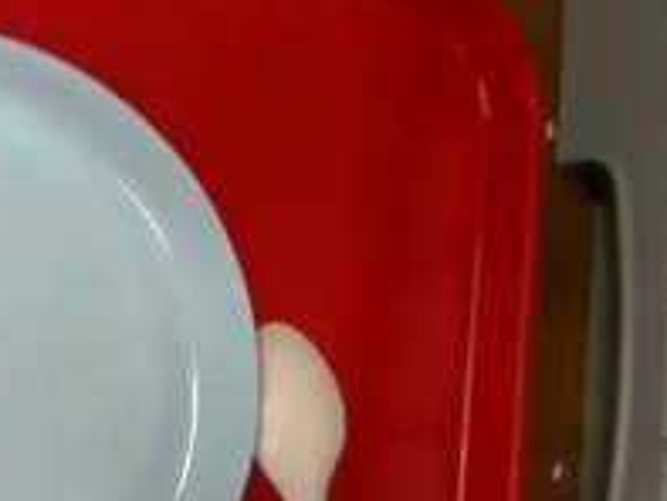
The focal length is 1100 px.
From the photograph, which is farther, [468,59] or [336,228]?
[468,59]

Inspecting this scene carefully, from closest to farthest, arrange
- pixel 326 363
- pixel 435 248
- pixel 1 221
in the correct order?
1. pixel 1 221
2. pixel 326 363
3. pixel 435 248

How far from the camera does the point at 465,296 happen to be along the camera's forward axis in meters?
0.382

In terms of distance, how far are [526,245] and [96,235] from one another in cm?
15.0

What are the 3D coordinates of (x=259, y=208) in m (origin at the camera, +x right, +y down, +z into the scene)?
(-0.024, -0.013, 0.346)

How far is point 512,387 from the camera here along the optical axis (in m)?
0.372

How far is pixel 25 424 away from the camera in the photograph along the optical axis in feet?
0.969

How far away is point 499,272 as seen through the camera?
15.08 inches

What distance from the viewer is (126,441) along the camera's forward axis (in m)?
0.309

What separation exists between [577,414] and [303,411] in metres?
0.119

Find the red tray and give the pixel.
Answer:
[431, 42]

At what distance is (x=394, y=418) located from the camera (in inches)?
14.20

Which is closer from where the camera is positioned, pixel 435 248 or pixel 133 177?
pixel 133 177

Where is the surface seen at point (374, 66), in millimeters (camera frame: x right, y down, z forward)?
(13, -62, 377)

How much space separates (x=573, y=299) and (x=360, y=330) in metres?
0.093

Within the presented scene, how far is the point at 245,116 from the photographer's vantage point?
1.146ft

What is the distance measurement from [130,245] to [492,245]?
0.133 m

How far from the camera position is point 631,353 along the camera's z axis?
368 millimetres
